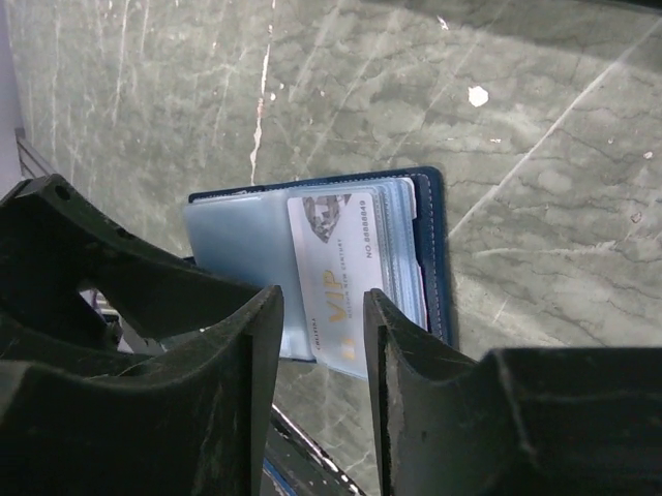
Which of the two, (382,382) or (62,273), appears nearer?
(382,382)

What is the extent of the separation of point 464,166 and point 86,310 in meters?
0.190

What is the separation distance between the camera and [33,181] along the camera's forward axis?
0.619 feet

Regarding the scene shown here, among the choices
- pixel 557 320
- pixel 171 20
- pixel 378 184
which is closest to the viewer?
pixel 557 320

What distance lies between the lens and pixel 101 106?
0.365 meters

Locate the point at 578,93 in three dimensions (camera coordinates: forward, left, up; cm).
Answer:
(12.3, -7.3, 4.6)

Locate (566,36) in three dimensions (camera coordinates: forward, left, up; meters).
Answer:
(0.121, -0.069, 0.063)

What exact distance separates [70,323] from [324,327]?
120mm

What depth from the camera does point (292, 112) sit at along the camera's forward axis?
206 millimetres

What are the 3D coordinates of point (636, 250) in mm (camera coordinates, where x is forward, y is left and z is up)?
(122, -90, -2)

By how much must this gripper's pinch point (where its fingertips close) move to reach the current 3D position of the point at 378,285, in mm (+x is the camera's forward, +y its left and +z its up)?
(28, -20, -1)

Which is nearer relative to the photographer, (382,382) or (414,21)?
(382,382)

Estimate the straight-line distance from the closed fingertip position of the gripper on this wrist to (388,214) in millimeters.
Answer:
41

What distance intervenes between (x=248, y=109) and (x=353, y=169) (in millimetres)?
81

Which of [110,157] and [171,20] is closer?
[171,20]

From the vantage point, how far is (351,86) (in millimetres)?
178

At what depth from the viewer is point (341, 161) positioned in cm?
19.2

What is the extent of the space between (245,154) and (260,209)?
47mm

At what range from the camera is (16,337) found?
0.139 meters

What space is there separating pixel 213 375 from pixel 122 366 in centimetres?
10.4

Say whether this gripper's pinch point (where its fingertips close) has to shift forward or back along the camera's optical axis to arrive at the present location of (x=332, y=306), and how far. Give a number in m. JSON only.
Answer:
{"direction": "forward", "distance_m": 0.050}

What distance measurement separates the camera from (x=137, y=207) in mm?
363

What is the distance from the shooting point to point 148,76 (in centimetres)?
29.6

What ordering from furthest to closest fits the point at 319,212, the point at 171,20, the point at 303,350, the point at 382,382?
1. the point at 171,20
2. the point at 303,350
3. the point at 319,212
4. the point at 382,382

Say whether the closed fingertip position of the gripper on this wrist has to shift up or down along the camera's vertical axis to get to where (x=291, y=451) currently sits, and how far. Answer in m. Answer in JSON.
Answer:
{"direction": "down", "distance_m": 0.127}

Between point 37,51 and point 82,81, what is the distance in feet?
0.408

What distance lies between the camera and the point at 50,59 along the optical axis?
1.400ft
